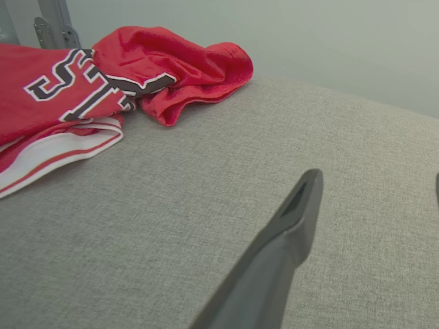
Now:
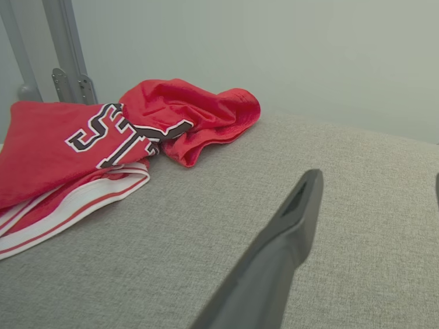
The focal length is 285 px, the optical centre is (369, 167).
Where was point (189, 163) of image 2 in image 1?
[168, 122]
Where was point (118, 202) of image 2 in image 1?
[84, 161]
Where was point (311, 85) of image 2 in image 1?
[311, 49]
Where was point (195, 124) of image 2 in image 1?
[177, 79]
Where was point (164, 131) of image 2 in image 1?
[142, 85]
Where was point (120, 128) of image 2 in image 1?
[89, 77]
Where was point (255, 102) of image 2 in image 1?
[247, 59]
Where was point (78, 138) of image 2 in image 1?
[40, 86]
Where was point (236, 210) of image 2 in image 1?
[219, 177]
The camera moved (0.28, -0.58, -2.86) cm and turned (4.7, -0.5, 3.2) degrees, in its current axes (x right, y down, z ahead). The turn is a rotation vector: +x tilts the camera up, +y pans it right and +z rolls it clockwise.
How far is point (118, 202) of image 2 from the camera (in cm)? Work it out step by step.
Same point in image 1: (84, 161)
Lens distortion: too large to triangulate
Depth by eye ≈ 22.3 cm
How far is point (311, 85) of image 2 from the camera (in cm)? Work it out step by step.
Same point in image 1: (311, 49)
Lens distortion: small
Corrected for the turn = (311, 49) rotated by (-4.7, 0.5, -3.2) degrees = (310, 79)
Disparity in y = 79 - 85 = -6 px, too small to triangulate
Depth by eye ≈ 62.7 cm
